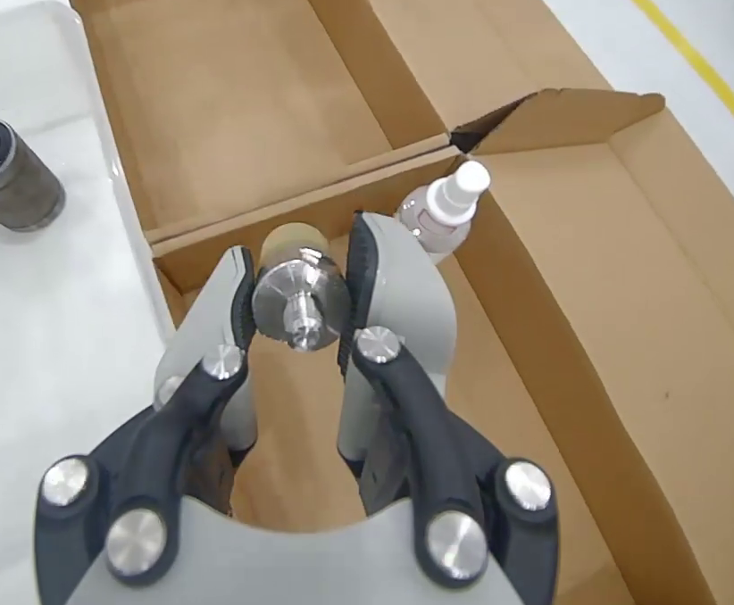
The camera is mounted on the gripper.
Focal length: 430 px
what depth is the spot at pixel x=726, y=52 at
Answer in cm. 157.3cm
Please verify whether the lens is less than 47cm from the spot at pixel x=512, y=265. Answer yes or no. Yes
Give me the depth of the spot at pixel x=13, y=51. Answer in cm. 23.2cm
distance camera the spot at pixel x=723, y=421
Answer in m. 0.313m
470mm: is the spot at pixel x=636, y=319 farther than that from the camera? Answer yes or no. No
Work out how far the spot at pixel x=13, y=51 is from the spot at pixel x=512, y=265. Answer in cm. 36.1cm
